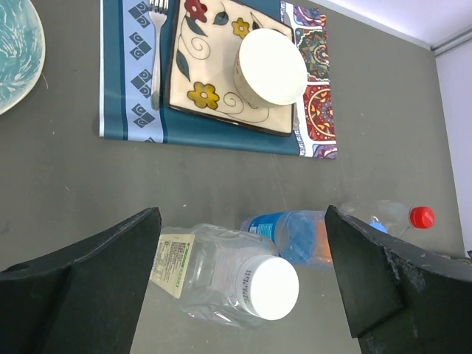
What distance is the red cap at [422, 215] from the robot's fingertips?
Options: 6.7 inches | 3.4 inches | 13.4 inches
13.4 inches
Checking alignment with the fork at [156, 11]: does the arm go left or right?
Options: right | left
left
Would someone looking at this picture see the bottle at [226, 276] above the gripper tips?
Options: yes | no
no
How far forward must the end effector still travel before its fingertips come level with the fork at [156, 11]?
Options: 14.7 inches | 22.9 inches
14.7 inches
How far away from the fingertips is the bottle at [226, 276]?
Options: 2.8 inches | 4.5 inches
2.8 inches
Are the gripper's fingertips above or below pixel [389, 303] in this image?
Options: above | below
above
